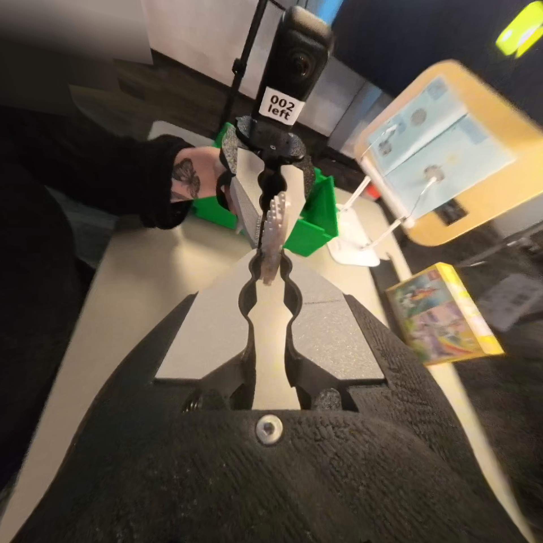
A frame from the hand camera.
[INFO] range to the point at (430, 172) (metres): 0.5
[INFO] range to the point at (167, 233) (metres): 0.4
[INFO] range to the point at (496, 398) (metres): 1.8
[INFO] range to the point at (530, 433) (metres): 1.7
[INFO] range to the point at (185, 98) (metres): 2.0
